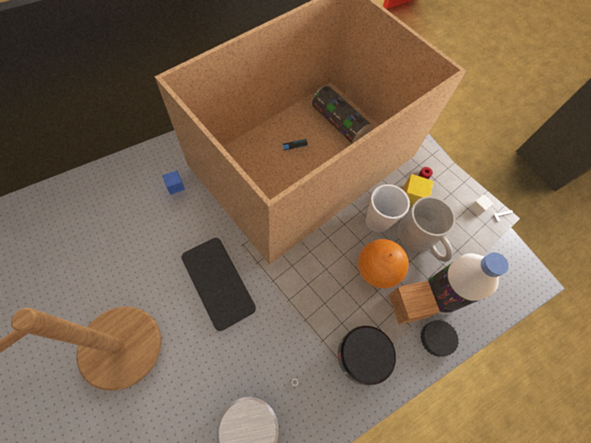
Q: Find the depth of the mug at (x=431, y=221). In centimetres, please. Tell me briefly.
A: Around 67.5 cm.
Q: I'm wondering how far the bottle at (x=467, y=280) is from the cup at (x=388, y=205). In centimetres, please. Tell me briefly.
A: roughly 20.9 cm
Q: Let me know the depth of the bottle at (x=467, y=280). In centimetres, please. Tell me briefly.
A: 49.6 cm or so.
